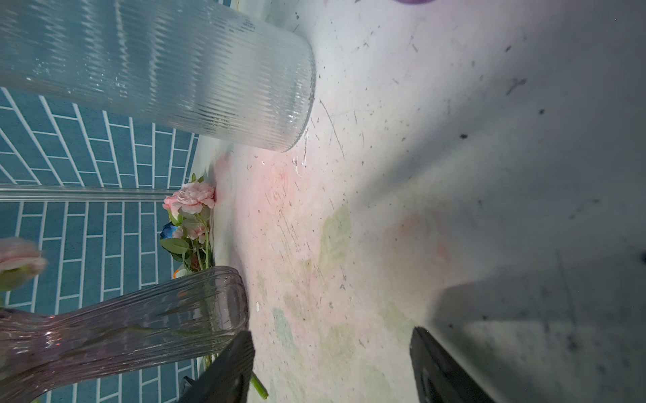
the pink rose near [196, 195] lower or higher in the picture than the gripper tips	higher
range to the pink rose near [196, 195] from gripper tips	15.8 inches
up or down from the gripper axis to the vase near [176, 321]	down
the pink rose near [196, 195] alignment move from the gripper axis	9.4 inches left, 3.1 inches down
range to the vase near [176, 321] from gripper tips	10.1 inches
